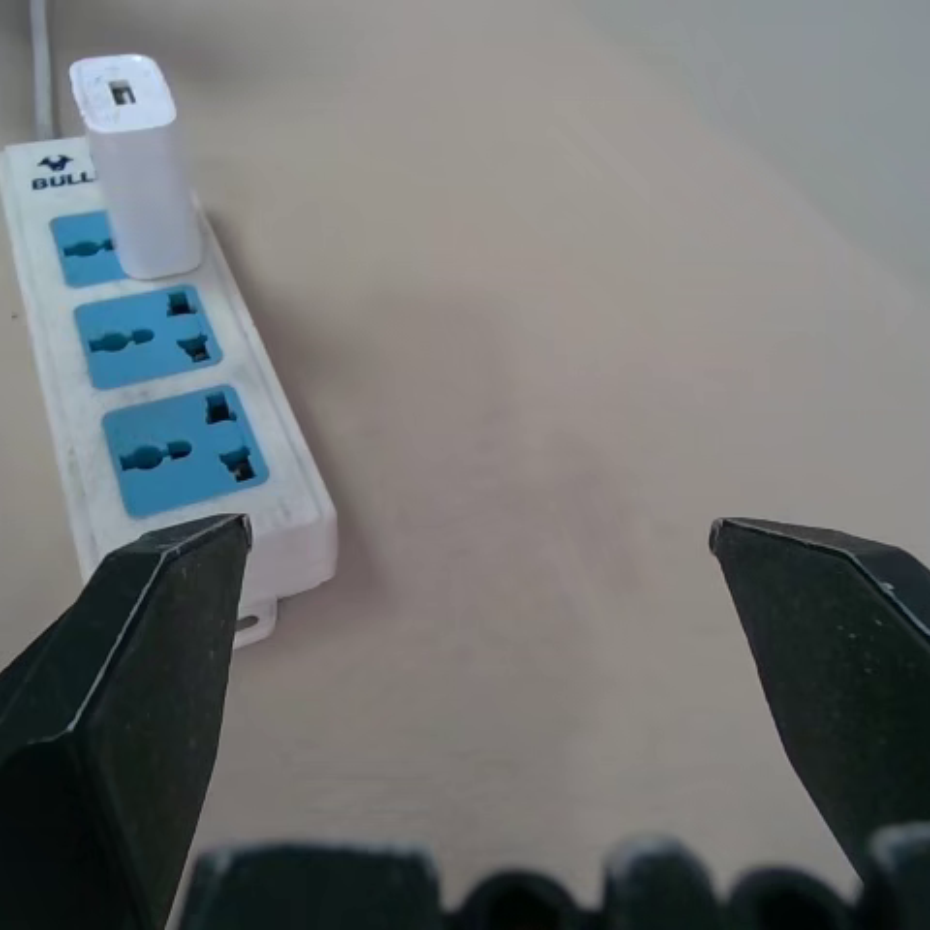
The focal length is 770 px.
Estimate the physical length of the charger near (136, 163) from the picture. In m, please. Reply in plain English.
around 0.061 meters
What's the actual width across the charger near (136, 163) in m? Reply in plain English.
Somewhere near 0.023 meters.
If I'm looking through this camera, how far away is the charger near (136, 163) in m? Reply in plain English.
I'd say 0.205 meters.
